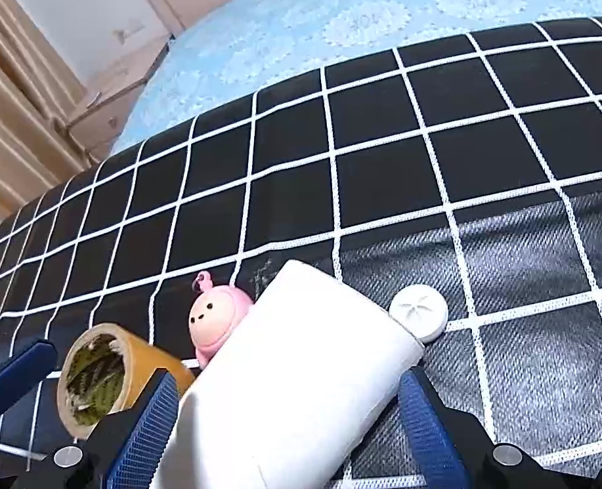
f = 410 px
distance from camera to the surface at [148, 244] ... 8.8 inches
the surface at [258, 361] → the surface at [291, 368] length ... 0.4 inches
the surface at [291, 368] depth (from camera) ... 4.5 inches
the surface at [73, 62] to the surface at [281, 362] dist ... 85.4 inches
viewer distance to the surface at [73, 62] ... 65.6 inches
measured depth of the surface at [258, 361] ... 4.6 inches
camera-to-surface at [150, 295] distance ... 7.8 inches
